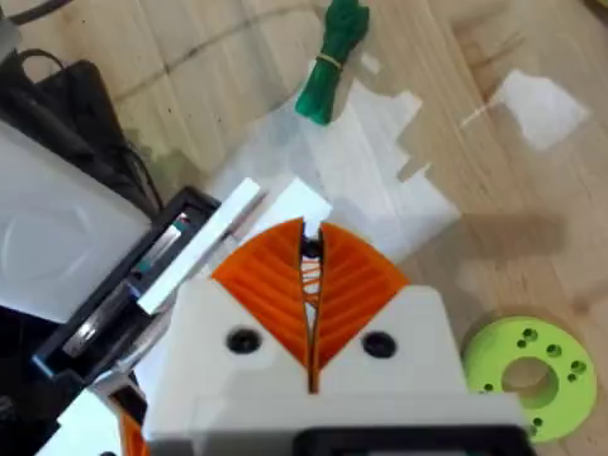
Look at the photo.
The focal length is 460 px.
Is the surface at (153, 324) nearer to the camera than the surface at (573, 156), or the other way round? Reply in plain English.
Pretty sure it's the surface at (153, 324).

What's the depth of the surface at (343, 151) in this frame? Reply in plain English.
14.8 in.

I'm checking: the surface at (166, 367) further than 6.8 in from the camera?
No.

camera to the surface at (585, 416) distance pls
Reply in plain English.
Estimated at 13.2 in.

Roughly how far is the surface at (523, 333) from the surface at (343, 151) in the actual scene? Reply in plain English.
It's about 7.7 in.

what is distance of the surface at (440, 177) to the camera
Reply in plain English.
14.3 in.

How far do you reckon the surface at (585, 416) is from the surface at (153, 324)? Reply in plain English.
They're about 12.1 in apart.

